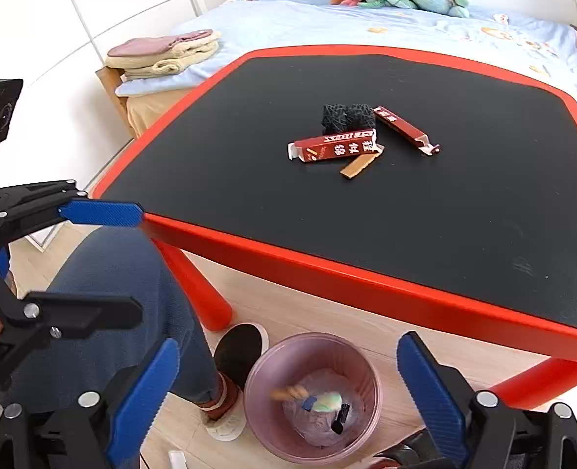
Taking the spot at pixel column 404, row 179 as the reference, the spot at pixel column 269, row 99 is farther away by 15.7 cm.
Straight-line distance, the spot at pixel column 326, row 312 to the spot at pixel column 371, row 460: 35.6 cm.
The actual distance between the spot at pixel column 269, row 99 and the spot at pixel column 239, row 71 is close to 18.7 cm.
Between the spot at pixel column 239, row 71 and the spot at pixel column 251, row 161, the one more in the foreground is the spot at pixel column 251, row 161.
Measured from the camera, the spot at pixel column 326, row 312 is 68.8 cm away.
